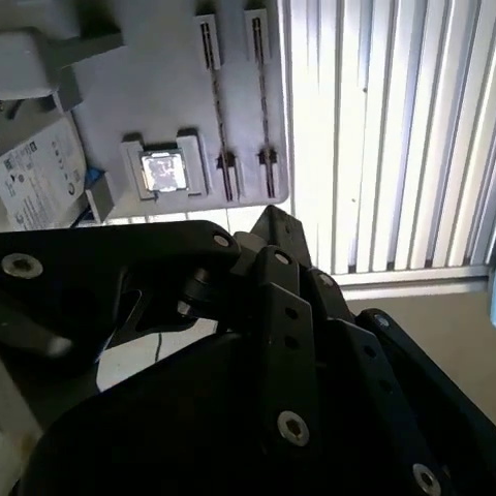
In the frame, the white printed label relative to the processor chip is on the left.
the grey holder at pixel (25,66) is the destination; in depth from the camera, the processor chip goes closer
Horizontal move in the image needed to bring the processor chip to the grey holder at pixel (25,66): left.
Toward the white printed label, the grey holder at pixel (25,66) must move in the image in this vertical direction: down.
